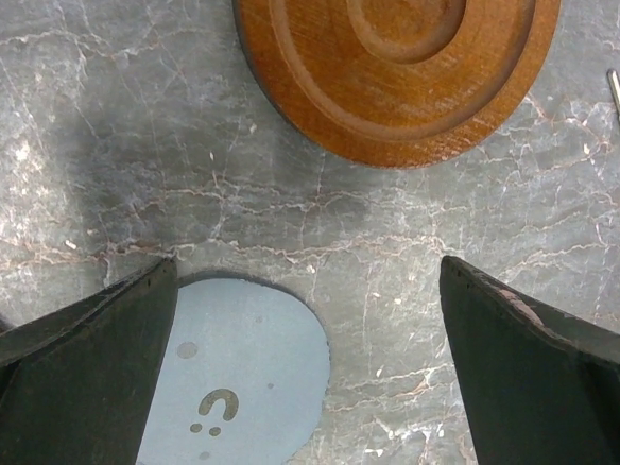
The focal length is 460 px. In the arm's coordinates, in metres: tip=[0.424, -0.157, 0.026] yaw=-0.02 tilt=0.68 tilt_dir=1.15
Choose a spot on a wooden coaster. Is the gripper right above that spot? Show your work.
Wooden coaster: at (395, 42)
Spot straight below the gripper: (292, 253)
Gap right in the image ≈ 0.032 m
Gap up in the image ≈ 0.070 m
Image right, in the arm's axes = (cos(yaw), sin(yaw)) = (cos(-0.02), sin(-0.02)) = (1.000, -0.020)
Image up, in the arm's axes = (-sin(yaw), cos(yaw)) = (0.020, 1.000)
Move = gap right × image right + gap up × image up = 0.032 × (1.000, -0.020) + 0.070 × (0.020, 1.000) = (0.033, 0.069) m
Target = tip + move = (0.424, -0.157) + (0.033, 0.069) = (0.457, -0.088) m
Length of the move = √(0.033² + 0.069²) = 0.076 m
Lined up (within 0.02 m)? 0.076 ≥ 0.02, so no
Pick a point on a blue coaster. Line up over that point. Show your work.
Blue coaster: at (236, 409)
Spot straight below the gripper: (292, 253)
Gap right in the image ≈ -0.023 m
Gap up in the image ≈ -0.060 m
Image right, in the arm's axes = (cos(yaw), sin(yaw)) = (cos(-0.02), sin(-0.02)) = (1.000, -0.020)
Image up, in the arm's axes = (-sin(yaw), cos(yaw)) = (0.020, 1.000)
Move = gap right × image right + gap up × image up = -0.023 × (1.000, -0.020) + (-0.060) × (0.020, 1.000) = (-0.024, -0.060) m
Target = tip + move = (0.424, -0.157) + (-0.024, -0.060) = (0.400, -0.217) m
Length of the move = √((-0.024)² + (-0.060)²) = 0.065 m
Lined up before the move (within 0.02 m)? 0.065 ≥ 0.02, so no
